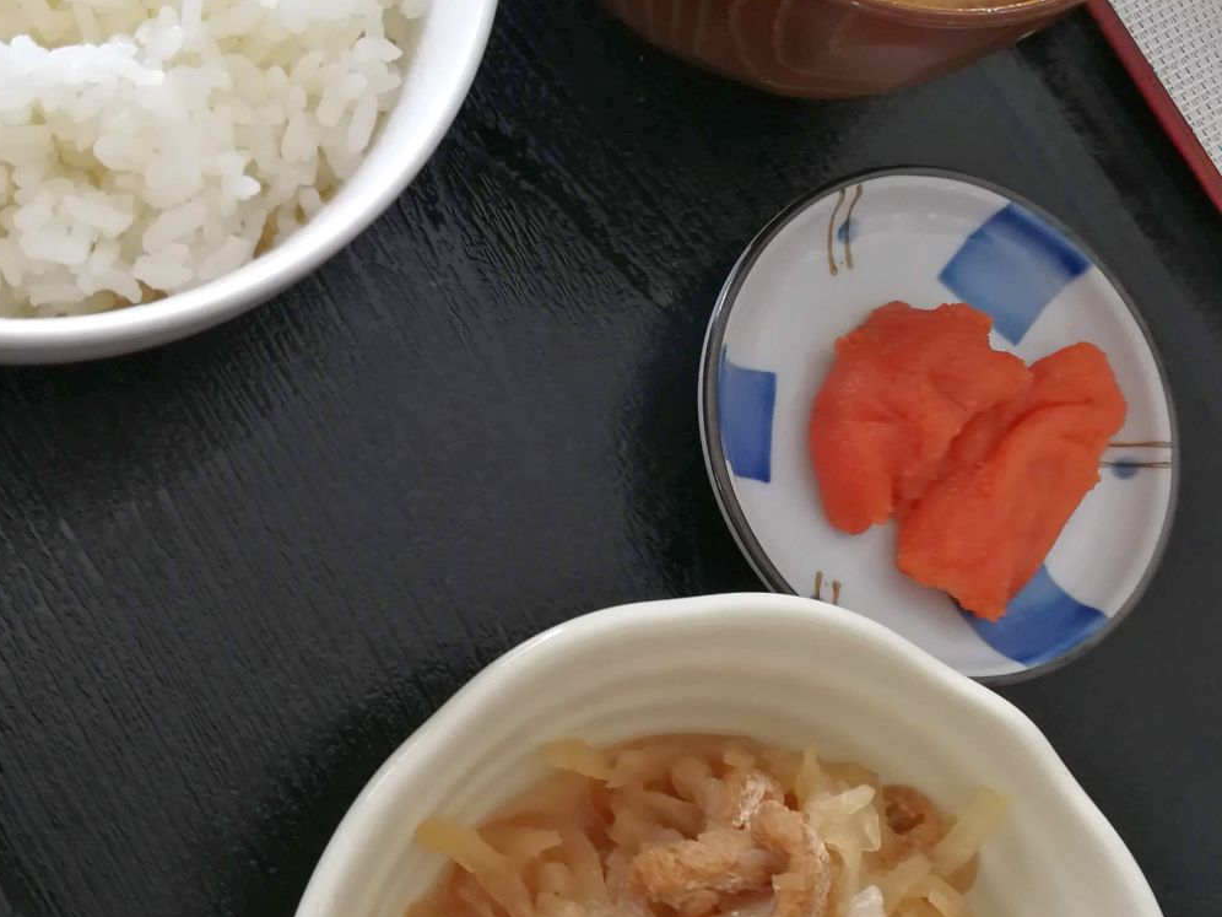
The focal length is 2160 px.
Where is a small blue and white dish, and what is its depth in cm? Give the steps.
Location: (1026, 322)
Edges: (779, 220), (1104, 627)
Apparent size = √((1104 - 779)² + (627 - 220)²) = 521 px
Actual size ≈ 8.8 cm
Depth = focal length × actual size / apparent size = 2160 × 8.8 / 521 = 36.5 cm
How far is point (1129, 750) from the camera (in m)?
0.36
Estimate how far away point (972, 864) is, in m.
0.33
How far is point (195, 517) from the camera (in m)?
0.33
